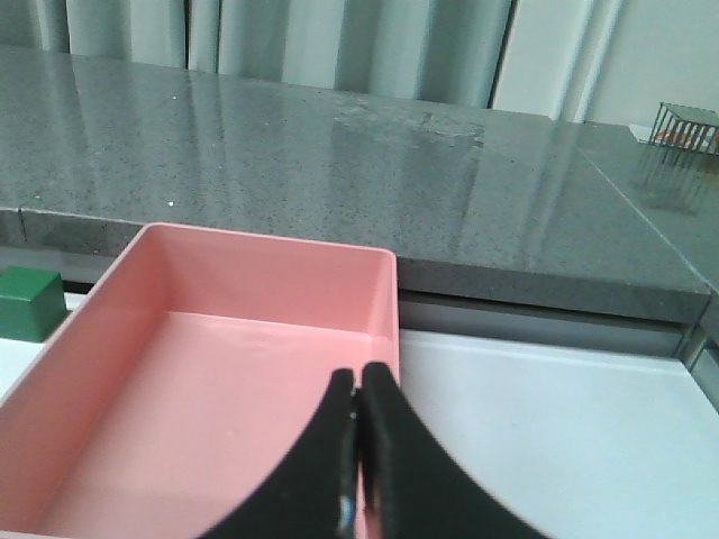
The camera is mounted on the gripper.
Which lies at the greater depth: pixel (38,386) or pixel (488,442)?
pixel (488,442)
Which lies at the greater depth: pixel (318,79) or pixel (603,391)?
pixel (318,79)
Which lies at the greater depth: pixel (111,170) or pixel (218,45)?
pixel (218,45)
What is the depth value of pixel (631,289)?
about 0.574 m
